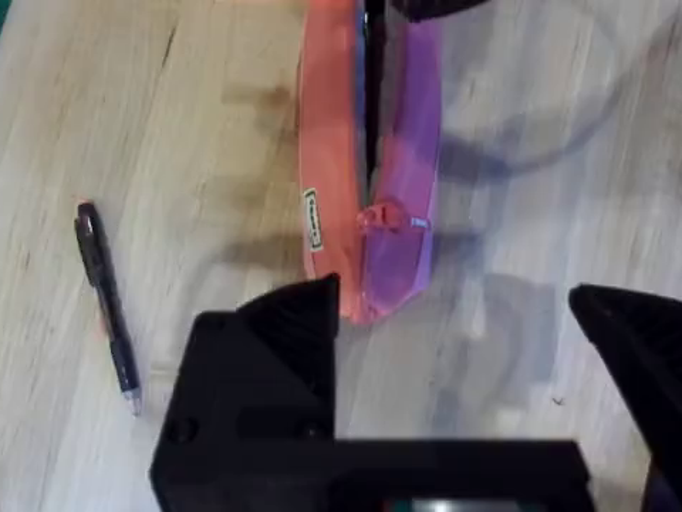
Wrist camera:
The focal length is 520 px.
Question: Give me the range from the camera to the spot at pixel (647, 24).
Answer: Around 35.9 centimetres

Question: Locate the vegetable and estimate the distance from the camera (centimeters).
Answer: The camera can't see the vegetable from here.

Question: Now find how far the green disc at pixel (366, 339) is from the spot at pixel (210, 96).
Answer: I can't spot any green disc.

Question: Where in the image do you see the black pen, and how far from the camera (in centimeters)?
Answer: (105, 306), 34.0 centimetres

